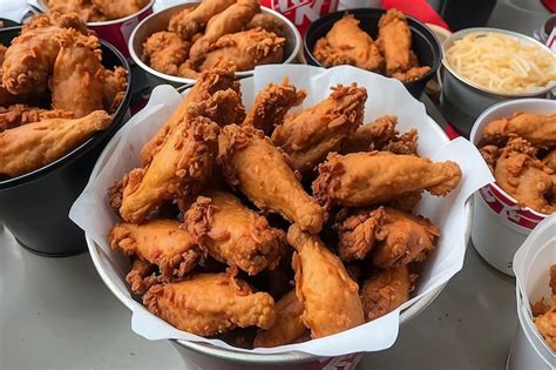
Q: Would a 500 millimeters slot accommodate the pile of fried chicken @ (270, 216) widthwise?
A: Yes
Q: Need the plastic container @ (372, 27)'s length. (Unit: mm) Just the number.
A: 122
Q: If you measured the fried chicken wing @ (381, 177) with a tape, what would you get along its longest side? (Unit: mm) Just the number.
A: 91
Q: At what distance from the camera does the plastic container @ (372, 27) appear? (Unit: mm) Just the number.
A: 808
